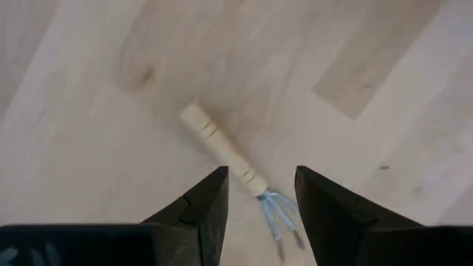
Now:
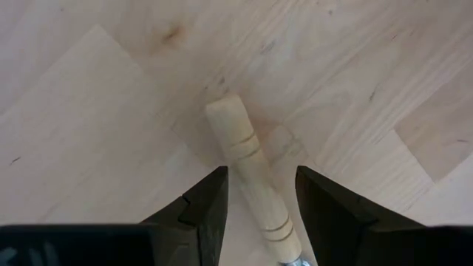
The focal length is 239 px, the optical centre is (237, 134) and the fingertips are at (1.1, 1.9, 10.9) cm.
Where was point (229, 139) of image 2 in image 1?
[196, 128]
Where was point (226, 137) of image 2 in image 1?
[194, 128]
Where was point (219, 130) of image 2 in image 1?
[191, 125]
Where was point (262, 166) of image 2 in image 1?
[224, 141]
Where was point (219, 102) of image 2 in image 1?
[186, 108]
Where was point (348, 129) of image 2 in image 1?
[279, 100]
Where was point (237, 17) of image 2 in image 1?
[189, 47]
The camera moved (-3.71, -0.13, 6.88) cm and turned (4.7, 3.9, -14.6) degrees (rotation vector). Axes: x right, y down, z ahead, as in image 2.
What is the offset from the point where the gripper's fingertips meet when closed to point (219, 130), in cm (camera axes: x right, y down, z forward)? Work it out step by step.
Match in image 1: (191, 125)
Lens distortion: small
Corrected for the turn = (191, 125) rotated by (-4.7, -3.9, 14.6) degrees = (175, 131)
Parallax in x = 175 − 219 = -44 px
Pixels from centre = 175 − 237 = -62 px
Depth = (focal length × move right − pixels from centre × move ahead) / parallax = (239 × (-3.71) − (-62) × 6.88) / (-44) = (-886.69 − (-426.56)) / (-44) = -460.13 / (-44) = 10.5 cm
Right of the camera = (x − centre x) × depth / focal length = (219 − 237) × 10.5 / 239 = -0.8 cm
Down from the camera = (y − centre y) × depth / focal length = (130 − 134) × 10.5 / 239 = -0.2 cm
From the fingertips = (right, down, depth) − fingertips = (-0.8, -0.2, 10.5) − (1.1, 1.9, 10.9) = (-1.9, -2.1, -0.4) cm
Between the fingers? no
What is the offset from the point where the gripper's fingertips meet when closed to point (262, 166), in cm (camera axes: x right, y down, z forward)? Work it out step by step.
Match in image 1: (224, 141)
Lens distortion: small
Corrected for the turn = (224, 141) rotated by (-4.7, -3.9, 14.6) degrees = (204, 155)
Parallax in x = 204 − 262 = -58 px
Pixels from centre = 204 − 237 = -33 px
Depth = (focal length × move right − pixels from centre × move ahead) / parallax = (239 × (-3.71) − (-33) × 6.88) / (-58) = (-886.69 − (-227.04)) / (-58) = -659.65 / (-58) = 11.4 cm
Right of the camera = (x − centre x) × depth / focal length = (262 − 237) × 11.4 / 239 = 1.2 cm
Down from the camera = (y − centre y) × depth / focal length = (166 − 134) × 11.4 / 239 = 1.5 cm
From the fingertips = (right, down, depth) − fingertips = (1.2, 1.5, 11.4) − (1.1, 1.9, 10.9) = (0.1, -0.4, 0.5) cm
Between the fingers? maybe
